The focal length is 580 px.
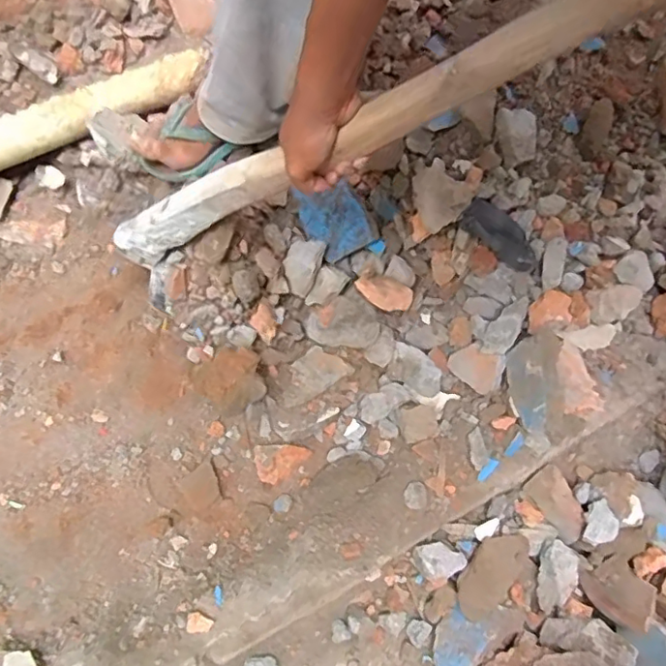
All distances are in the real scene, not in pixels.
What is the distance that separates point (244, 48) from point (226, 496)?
0.540 m

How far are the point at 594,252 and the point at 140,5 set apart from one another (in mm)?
706

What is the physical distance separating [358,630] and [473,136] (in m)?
0.692

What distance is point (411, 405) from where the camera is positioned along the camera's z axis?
30.93 inches

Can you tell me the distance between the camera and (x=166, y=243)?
29.92 inches

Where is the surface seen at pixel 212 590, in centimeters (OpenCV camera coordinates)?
(-14.4, 31.0, 68.9)

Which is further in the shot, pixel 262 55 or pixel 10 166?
pixel 10 166

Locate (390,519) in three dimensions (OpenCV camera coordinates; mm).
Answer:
(74, 237, 720)

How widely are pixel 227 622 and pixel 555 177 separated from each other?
72.2 centimetres

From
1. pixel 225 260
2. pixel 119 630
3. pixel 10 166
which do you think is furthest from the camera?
pixel 10 166

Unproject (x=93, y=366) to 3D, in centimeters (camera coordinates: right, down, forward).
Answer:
(-33.9, 4.9, 84.5)

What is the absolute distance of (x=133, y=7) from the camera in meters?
0.824

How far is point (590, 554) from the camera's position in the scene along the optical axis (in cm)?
77.3

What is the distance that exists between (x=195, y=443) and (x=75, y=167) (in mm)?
444

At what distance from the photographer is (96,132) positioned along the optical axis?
2.665 ft

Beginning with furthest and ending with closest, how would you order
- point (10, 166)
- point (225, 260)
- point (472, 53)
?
point (10, 166)
point (225, 260)
point (472, 53)

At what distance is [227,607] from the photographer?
67.4cm

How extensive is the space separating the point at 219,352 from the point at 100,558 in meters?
0.296

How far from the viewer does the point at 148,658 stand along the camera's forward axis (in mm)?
642

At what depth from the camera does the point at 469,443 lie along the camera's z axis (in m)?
0.748

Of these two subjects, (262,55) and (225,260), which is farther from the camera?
(225,260)

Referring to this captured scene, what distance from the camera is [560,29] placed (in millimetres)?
415

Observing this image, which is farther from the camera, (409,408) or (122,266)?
(122,266)
